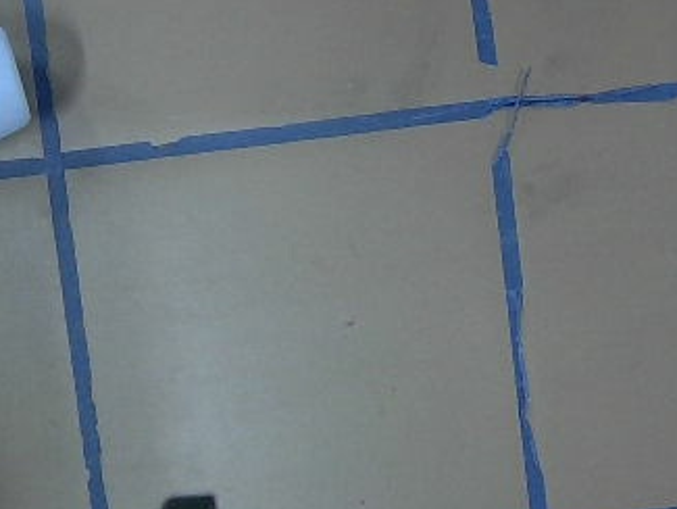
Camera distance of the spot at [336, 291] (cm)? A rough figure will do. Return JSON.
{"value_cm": 54}
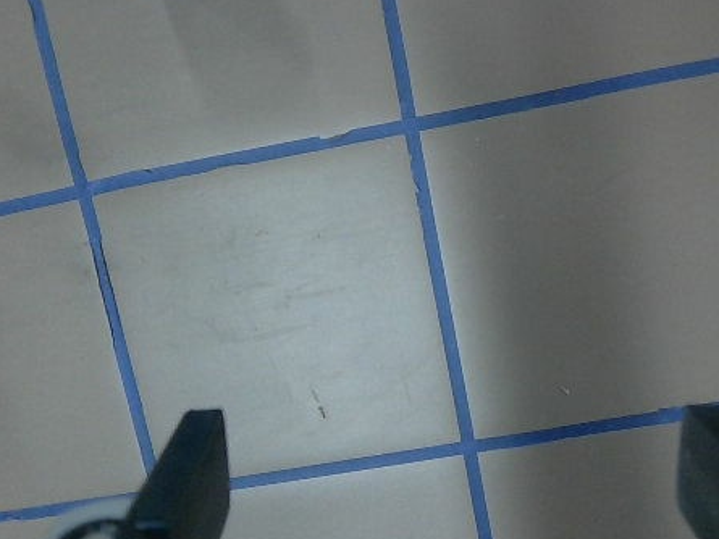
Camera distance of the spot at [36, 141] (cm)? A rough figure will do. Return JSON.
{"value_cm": 55}
